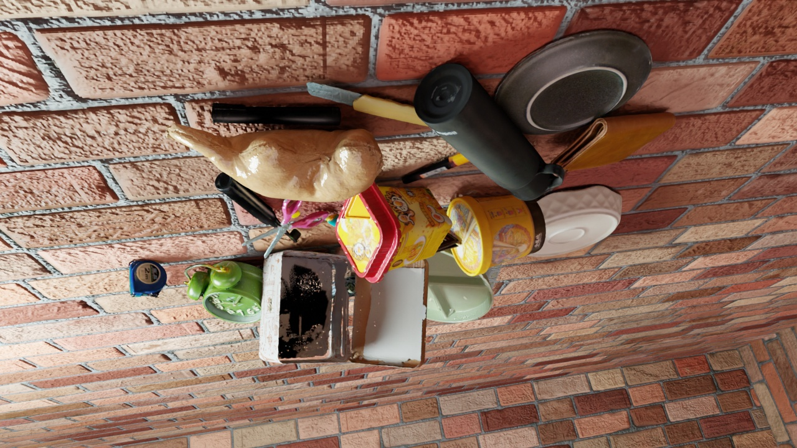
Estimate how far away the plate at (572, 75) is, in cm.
64.7
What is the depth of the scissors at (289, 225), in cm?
79.7
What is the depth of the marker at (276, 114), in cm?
59.5
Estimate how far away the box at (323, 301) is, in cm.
91.9
